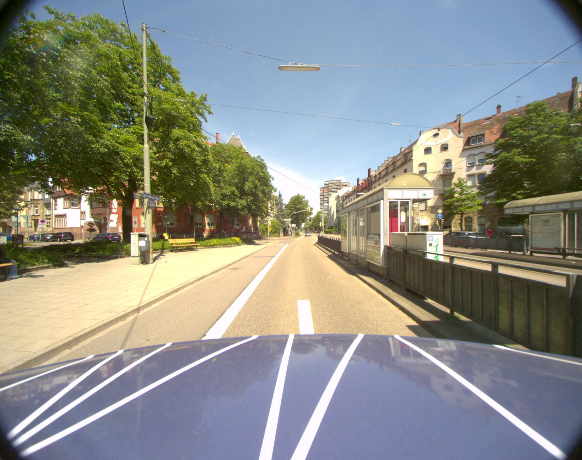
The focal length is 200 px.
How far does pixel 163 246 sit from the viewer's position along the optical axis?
13.0 m

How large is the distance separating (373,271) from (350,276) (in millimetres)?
996

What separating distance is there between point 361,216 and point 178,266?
804cm

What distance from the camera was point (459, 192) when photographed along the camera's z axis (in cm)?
3148

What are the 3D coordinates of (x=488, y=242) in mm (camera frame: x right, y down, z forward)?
(12420, 676, 12913)

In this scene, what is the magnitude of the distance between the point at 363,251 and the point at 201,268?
676cm

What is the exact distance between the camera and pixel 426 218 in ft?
124

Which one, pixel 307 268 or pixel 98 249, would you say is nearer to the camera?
pixel 307 268

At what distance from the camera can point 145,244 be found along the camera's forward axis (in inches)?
326

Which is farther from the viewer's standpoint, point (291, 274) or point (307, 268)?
point (307, 268)

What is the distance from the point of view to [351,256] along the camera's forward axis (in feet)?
29.5

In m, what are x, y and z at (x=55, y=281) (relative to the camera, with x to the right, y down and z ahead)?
(-7.05, 1.46, 6.08)

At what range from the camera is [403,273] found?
4.57 m

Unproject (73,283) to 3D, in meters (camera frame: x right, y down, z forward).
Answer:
(-6.46, 1.50, 6.03)

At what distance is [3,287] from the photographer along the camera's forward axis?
5277 mm

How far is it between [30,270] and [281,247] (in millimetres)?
16111

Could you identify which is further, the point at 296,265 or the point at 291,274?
the point at 296,265

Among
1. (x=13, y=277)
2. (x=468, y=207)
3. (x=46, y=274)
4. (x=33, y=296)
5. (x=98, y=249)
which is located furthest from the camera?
(x=468, y=207)

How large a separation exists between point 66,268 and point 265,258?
333 inches

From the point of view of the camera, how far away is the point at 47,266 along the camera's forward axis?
23.8ft

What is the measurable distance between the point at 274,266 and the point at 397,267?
225 inches

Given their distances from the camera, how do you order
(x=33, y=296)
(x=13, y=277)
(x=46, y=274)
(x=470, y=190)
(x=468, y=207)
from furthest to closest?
(x=470, y=190) > (x=468, y=207) > (x=46, y=274) > (x=13, y=277) > (x=33, y=296)

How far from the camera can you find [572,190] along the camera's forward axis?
1731 centimetres
